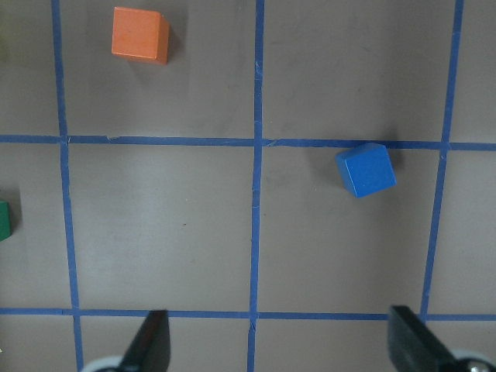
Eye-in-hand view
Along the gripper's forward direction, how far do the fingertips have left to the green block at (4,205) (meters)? ~0.304 m
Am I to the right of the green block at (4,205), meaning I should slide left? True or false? true
